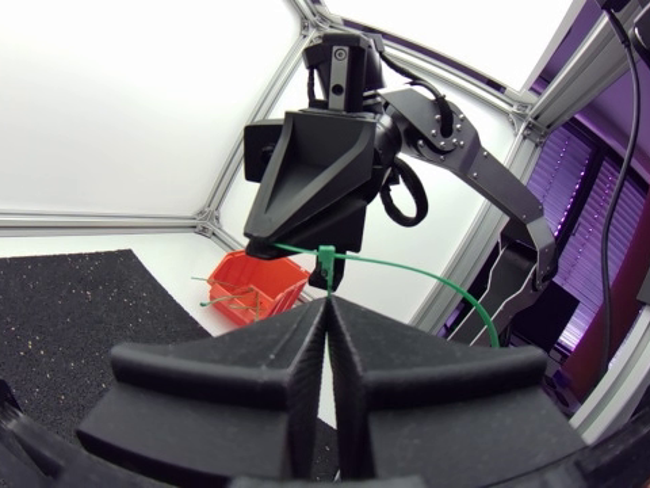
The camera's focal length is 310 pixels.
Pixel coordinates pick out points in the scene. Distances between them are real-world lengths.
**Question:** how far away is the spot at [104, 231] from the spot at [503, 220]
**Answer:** 96.6 centimeters.

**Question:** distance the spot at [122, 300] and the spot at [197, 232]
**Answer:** 48.8 centimeters.

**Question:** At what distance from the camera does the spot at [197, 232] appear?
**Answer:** 91.3 centimeters.

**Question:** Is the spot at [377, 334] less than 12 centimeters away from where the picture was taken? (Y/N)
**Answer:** Y.

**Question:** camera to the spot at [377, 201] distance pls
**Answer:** 80.5 centimeters.

